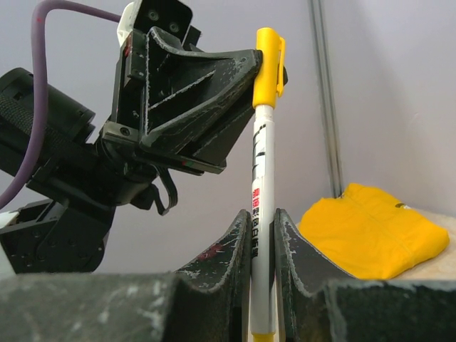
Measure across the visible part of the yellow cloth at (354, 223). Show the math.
True size ≈ 27.3 cm
Endpoints: (319, 200), (416, 264)
Size in pixels = √((416 − 319)² + (264 − 200)²) = 116 px
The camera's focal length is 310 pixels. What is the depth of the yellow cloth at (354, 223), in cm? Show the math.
Depth = focal length × true size ÷ size in pixels = 310 × 27.3 ÷ 116 = 73.0 cm
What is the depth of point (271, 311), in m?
0.113
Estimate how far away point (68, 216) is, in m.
0.241
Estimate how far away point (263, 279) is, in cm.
11.6
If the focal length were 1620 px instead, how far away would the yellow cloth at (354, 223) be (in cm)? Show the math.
Depth = focal length × true size ÷ size in pixels = 1620 × 27.3 ÷ 116 = 381.3 cm
